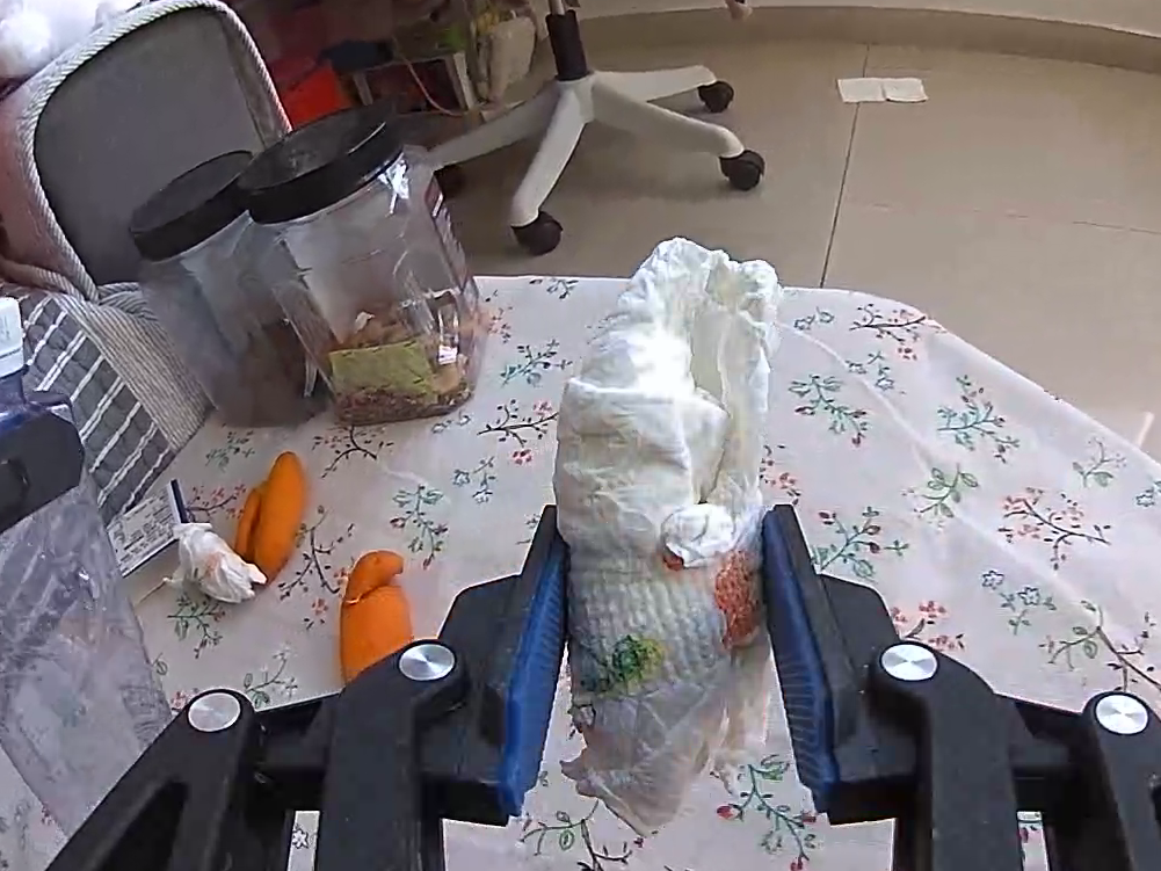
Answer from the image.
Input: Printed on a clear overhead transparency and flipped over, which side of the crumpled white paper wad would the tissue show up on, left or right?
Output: Right
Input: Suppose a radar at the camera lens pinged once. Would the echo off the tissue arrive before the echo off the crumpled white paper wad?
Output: No
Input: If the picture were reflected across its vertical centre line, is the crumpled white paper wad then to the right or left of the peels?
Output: Left
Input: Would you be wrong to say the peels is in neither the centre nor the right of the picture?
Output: No
